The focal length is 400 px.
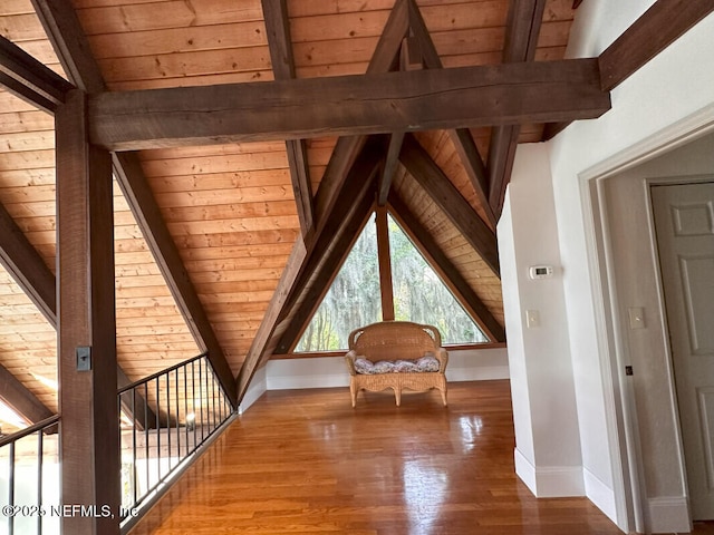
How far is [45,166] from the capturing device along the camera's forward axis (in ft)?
8.55

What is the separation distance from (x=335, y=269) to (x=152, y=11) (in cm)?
392

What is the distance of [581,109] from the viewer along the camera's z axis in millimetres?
1999

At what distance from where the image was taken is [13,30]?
208cm

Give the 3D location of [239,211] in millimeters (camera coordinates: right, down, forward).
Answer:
(-888, -425, 3043)

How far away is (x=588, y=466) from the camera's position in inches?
95.3

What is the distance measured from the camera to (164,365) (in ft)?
13.7

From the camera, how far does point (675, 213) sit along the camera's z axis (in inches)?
88.0

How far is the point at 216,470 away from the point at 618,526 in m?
2.61

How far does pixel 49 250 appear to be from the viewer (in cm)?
301

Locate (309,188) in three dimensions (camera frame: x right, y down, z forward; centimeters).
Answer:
(-34, -56, 289)

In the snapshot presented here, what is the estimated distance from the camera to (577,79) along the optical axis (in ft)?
6.56

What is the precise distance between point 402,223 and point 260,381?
117 inches

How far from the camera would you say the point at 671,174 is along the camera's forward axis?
87.3 inches

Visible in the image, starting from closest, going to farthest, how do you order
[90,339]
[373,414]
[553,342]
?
1. [90,339]
2. [553,342]
3. [373,414]

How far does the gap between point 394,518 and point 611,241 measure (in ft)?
6.44

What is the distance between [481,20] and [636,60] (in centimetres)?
86

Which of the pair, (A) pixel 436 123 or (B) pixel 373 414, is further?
(B) pixel 373 414

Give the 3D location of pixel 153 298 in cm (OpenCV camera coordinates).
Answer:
(-174, 26, 344)

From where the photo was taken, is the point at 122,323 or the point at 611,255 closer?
the point at 611,255

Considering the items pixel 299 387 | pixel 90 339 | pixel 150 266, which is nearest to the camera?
pixel 90 339

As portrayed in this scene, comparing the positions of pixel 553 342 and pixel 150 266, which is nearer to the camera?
pixel 553 342

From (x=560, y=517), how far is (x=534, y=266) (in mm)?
1431
